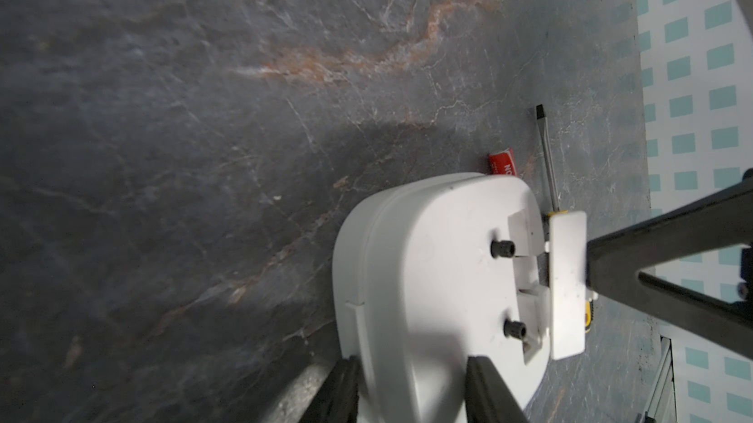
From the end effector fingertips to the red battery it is 0.121 m.
